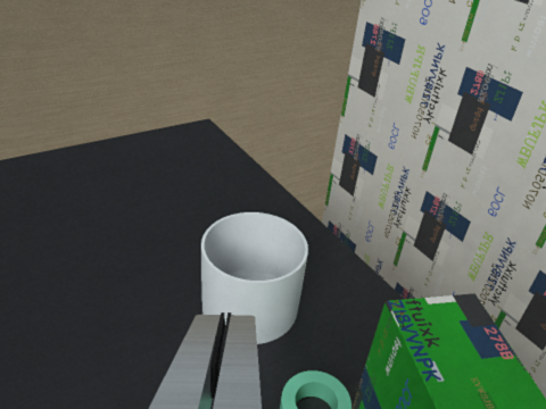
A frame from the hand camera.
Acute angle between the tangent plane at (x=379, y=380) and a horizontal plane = 90°
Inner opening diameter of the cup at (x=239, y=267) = 0.085 m
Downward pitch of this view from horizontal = 36°
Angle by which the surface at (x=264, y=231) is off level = 90°
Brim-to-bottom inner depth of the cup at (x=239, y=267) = 0.070 m
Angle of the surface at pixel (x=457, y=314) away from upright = 90°
